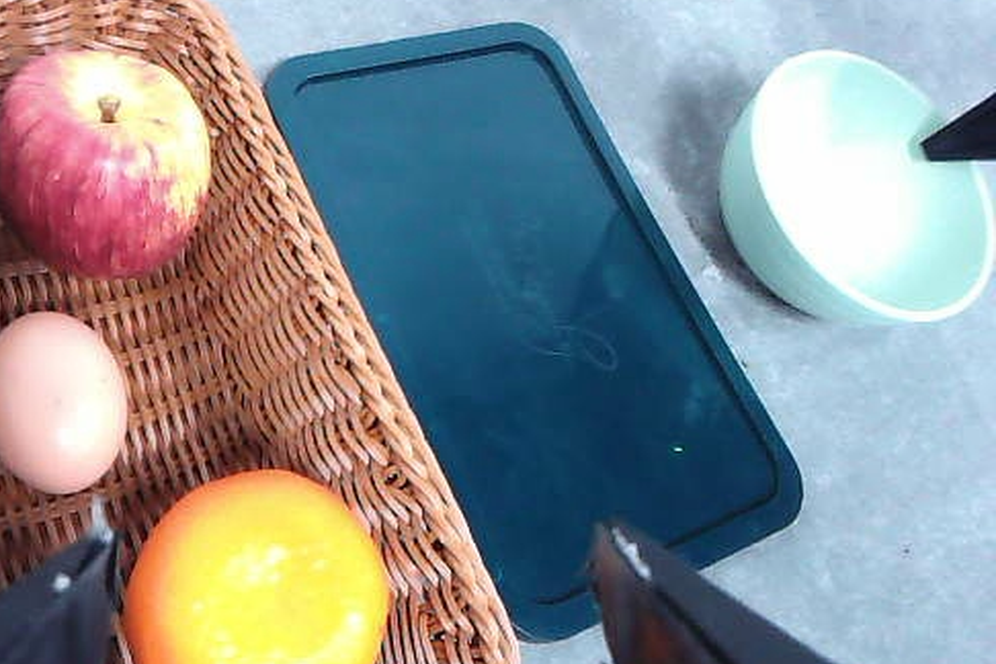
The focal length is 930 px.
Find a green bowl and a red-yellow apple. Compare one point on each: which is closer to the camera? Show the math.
Green bowl: at (843, 187), depth ~ 50.1 cm
Red-yellow apple: at (99, 164), depth ~ 28.9 cm
Depths: 28.9 < 50.1
Closer to the camera: red-yellow apple
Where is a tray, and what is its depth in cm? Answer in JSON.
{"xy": [525, 310], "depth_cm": 41.2}
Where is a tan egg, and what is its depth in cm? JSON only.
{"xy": [56, 402], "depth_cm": 28.5}
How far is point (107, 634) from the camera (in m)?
0.119
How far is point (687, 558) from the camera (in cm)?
38.3
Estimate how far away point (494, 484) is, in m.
0.373
